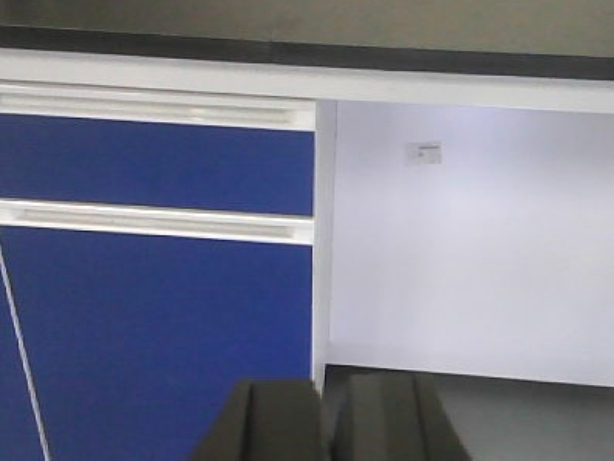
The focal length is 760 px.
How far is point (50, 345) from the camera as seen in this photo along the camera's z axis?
1025 millimetres

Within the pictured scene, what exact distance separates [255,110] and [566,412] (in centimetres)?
82.5

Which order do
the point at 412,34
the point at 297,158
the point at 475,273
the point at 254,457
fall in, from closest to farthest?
the point at 254,457 → the point at 412,34 → the point at 297,158 → the point at 475,273

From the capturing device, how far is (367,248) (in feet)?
4.192

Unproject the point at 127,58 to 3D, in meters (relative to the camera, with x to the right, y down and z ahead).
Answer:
(-0.184, -0.177, 0.795)

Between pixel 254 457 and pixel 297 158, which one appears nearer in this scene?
pixel 254 457

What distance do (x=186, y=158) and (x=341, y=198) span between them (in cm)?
42.0

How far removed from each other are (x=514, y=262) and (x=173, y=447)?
0.616 m

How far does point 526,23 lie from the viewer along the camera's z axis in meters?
0.827

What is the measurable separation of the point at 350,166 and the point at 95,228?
442 millimetres

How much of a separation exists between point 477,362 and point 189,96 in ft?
2.608

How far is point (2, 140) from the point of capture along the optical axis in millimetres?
880

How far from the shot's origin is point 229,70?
789 millimetres

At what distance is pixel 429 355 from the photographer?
54.09 inches

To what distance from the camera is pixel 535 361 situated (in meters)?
1.351

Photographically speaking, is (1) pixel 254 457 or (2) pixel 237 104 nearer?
(1) pixel 254 457

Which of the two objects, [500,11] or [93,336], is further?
[93,336]

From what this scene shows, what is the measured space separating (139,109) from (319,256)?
311 mm

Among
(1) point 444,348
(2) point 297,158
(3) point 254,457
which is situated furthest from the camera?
(1) point 444,348

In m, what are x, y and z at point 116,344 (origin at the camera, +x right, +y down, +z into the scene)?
(-0.249, 0.150, 1.011)

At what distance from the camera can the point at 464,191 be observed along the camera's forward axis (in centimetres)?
120.7

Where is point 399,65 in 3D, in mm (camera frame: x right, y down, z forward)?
(93, -164, 758)

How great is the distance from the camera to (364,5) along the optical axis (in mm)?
880
